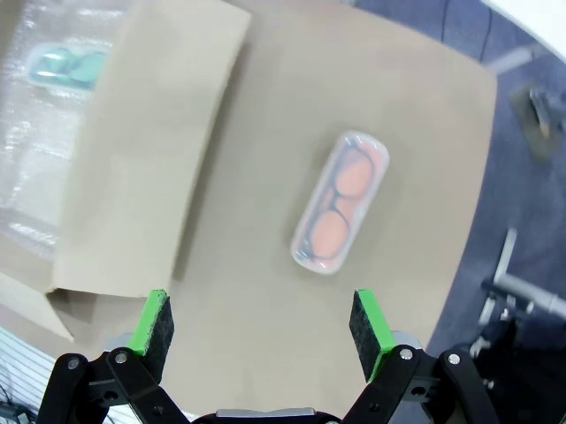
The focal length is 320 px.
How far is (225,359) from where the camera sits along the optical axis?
15.07 inches

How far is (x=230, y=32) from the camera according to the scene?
0.990 feet

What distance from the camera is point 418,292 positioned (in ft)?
1.25

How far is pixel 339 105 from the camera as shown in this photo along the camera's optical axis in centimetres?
35.4

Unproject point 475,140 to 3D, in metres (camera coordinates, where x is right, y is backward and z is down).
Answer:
(0.255, -0.364, -0.103)

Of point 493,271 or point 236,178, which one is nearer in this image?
point 236,178

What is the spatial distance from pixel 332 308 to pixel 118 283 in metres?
0.25

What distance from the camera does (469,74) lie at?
356mm

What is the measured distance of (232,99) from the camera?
1.145ft

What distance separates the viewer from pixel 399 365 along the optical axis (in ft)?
0.30

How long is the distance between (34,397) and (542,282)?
2074 mm

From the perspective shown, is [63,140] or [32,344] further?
[32,344]

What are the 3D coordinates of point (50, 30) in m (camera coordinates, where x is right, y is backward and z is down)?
(-0.341, -0.317, -0.275)

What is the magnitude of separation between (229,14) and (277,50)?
75 mm

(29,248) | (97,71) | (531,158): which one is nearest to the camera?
(97,71)

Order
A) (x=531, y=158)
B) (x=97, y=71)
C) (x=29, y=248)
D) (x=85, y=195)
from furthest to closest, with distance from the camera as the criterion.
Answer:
(x=531, y=158), (x=29, y=248), (x=97, y=71), (x=85, y=195)

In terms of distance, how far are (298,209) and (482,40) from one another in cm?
151.7

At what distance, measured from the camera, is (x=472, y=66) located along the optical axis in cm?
35.5

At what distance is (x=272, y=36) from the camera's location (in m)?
0.34

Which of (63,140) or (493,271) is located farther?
(493,271)

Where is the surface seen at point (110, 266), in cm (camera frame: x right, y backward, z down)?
(-17.9, -29.5, 5.0)

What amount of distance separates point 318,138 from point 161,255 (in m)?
0.22

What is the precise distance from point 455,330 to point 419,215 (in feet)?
4.15
